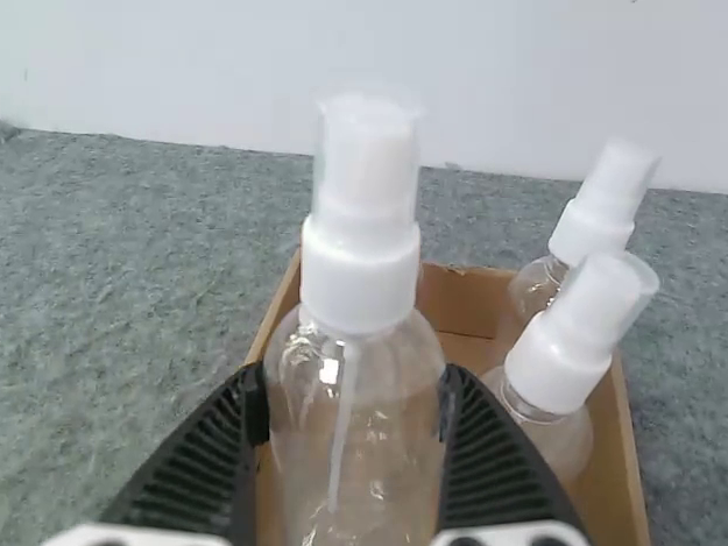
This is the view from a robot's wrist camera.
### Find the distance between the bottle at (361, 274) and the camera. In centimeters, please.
10.3 centimeters.

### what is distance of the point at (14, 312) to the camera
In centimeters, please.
30.6 centimeters.

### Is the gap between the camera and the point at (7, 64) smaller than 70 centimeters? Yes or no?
Yes.

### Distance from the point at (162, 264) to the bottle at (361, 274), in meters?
0.268 meters.

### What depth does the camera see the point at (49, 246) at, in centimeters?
35.1 centimeters.

